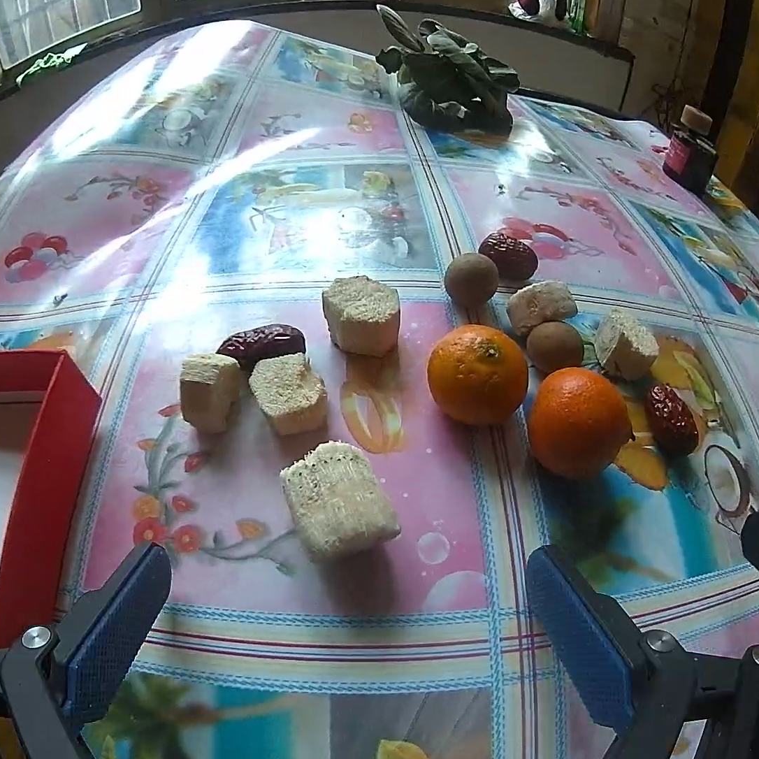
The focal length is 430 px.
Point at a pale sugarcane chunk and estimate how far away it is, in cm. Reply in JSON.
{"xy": [343, 514], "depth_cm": 10.2}
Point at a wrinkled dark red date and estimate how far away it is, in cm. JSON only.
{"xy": [673, 425], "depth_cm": 12.9}
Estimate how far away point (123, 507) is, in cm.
13.0
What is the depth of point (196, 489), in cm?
13.3
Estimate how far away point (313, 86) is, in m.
0.318
